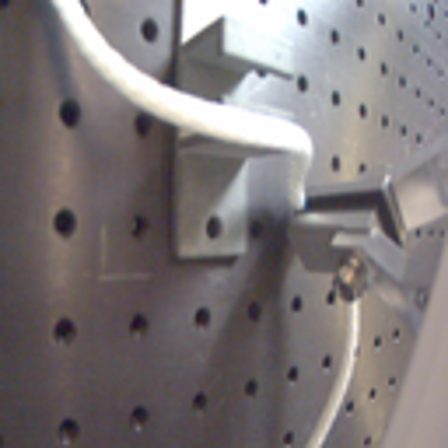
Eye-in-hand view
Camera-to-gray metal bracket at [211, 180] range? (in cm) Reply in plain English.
Around 12.7 centimeters.
